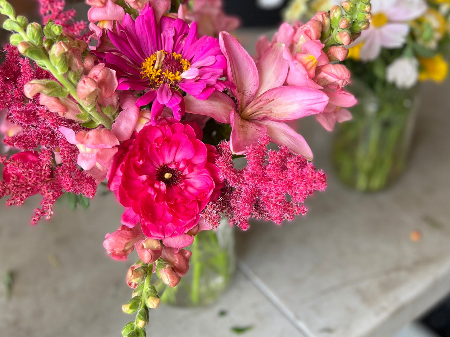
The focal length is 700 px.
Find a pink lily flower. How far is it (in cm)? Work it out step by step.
Position in the image: (259, 99)
Endpoints: (221, 48), (312, 155)
Size in the image = sqrt((312 - 221)**2 + (155 - 48)**2) = 140 px
Physical size ~ 9.7 cm
Distance from the camera = focal length * physical size / size in the image = 700 * 9.7 / 140 = 48.5 cm
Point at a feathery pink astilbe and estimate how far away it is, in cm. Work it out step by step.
Position in the image: (264, 186)
Endpoints: (204, 210), (322, 171)
Size in the image = sqrt((322 - 204)**2 + (210 - 171)**2) = 124 px
Physical size ~ 8.1 cm
Distance from the camera = focal length * physical size / size in the image = 700 * 8.1 / 124 = 45.7 cm
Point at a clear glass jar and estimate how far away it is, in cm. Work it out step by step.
Position in the image: (375, 138)
Endpoints: (355, 188), (396, 88)
Size in the image = sqrt((396 - 355)**2 + (188 - 88)**2) = 108 px
Physical size ~ 12.0 cm
Distance from the camera = focal length * physical size / size in the image = 700 * 12.0 / 108 = 77.8 cm
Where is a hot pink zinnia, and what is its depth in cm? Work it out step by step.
Position in the image: (164, 61)
Endpoints: (107, 34), (224, 84)
Size in the image = sqrt((224 - 107)**2 + (84 - 34)**2) = 127 px
Physical size ~ 8.4 cm
Distance from the camera = focal length * physical size / size in the image = 700 * 8.4 / 127 = 46.3 cm
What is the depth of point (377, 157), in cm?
78.3
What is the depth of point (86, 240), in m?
0.749
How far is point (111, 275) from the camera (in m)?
0.707
